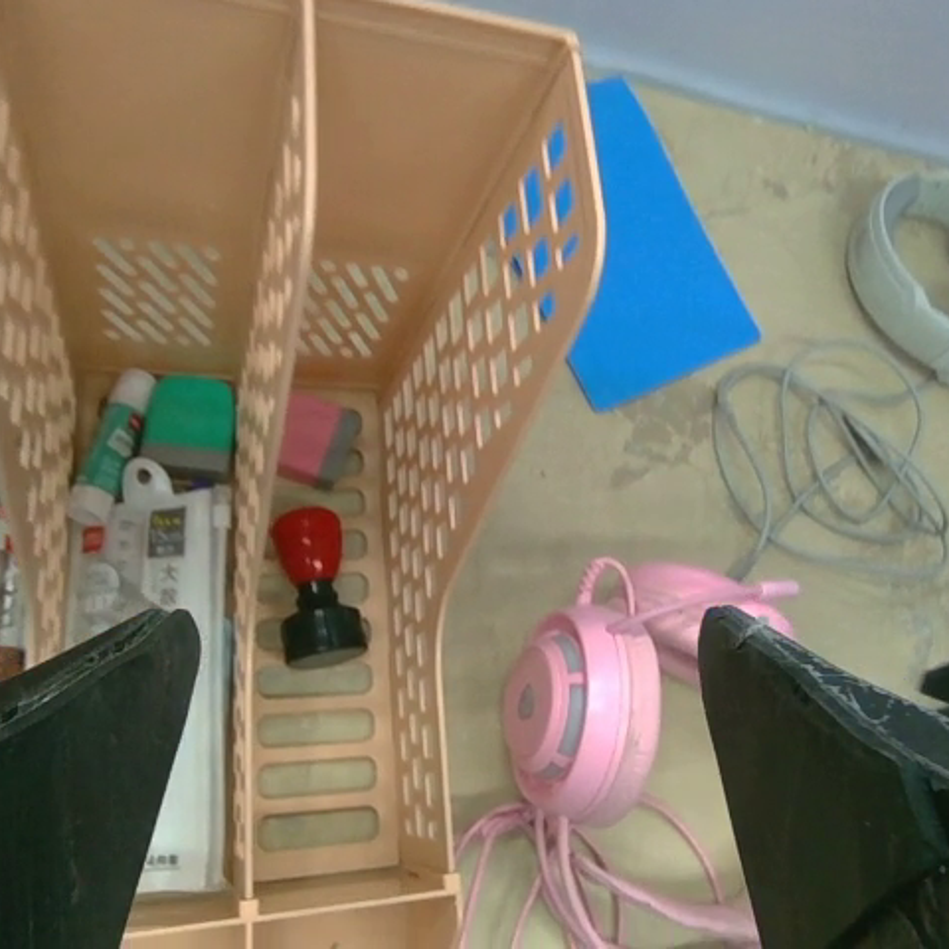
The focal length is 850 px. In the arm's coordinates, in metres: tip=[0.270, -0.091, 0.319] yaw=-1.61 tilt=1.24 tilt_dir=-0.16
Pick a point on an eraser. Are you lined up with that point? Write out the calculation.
Eraser: pixel (321, 426)
Where the gripper would land if it went straight down: (265, 757)
Offset right in the picture ≈ 0.009 m
Offset up in the picture ≈ 0.166 m
Picture right, in the arm's axes = (cos(yaw), sin(yaw)) = (cos(-1.61), sin(-1.61)) = (-0.039, -0.999)
Picture up, in the arm's axes = (-sin(yaw), cos(yaw)) = (0.999, -0.039)
Move = offset right × picture right + offset up × picture up = 0.009 × (-0.039, -0.999) + 0.166 × (0.999, -0.039) = (0.165, -0.015) m
Target = tip + move = (0.270, -0.091) + (0.165, -0.015) = (0.435, -0.106) m
Distance to move = √(0.165² + (-0.015)²) = 0.166 m
Lined up (within 0.02 m)? 0.166 ≥ 0.02, so no
